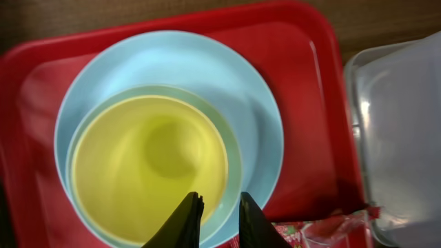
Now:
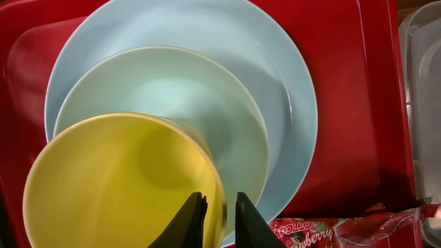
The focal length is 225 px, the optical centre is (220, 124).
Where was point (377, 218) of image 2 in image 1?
[335, 221]
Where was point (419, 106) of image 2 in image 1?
[365, 127]
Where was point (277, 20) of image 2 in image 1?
[250, 59]
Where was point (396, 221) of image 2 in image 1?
[350, 223]
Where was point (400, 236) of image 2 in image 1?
[356, 236]
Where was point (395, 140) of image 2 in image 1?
[347, 156]
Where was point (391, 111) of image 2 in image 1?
[342, 132]
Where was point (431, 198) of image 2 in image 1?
[374, 202]
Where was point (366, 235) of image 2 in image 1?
[327, 235]
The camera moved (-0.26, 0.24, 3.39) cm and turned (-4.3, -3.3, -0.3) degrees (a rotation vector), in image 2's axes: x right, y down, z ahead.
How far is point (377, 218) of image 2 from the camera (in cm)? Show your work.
In image 1: (335, 221)
Lens distortion: small
With the camera's turn undone = (335, 221) rotated by (4.3, 3.3, 0.3) degrees = (348, 205)
Disparity in x = 348 − 377 = -29 px
Pixels from centre = 348 − 220 = 128 px
Depth = (focal length × move right − pixels from centre × move ahead) ÷ disparity = (225 × (-0.26) − 128 × 3.39) ÷ (-29) = (-58.5 − 433.92) ÷ (-29) = -492.42 ÷ (-29) = 17.0 cm
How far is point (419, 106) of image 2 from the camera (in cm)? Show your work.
In image 1: (365, 127)
Lens distortion: small
With the camera's turn undone = (365, 127) rotated by (4.3, 3.3, 0.3) degrees = (384, 111)
Disparity in x = 384 − 419 = -35 px
Pixels from centre = 384 − 220 = 164 px
Depth = (focal length × move right − pixels from centre × move ahead) ÷ disparity = (225 × (-0.26) − 164 × 3.39) ÷ (-35) = (-58.5 − 555.96) ÷ (-35) = -614.46 ÷ (-35) = 17.6 cm
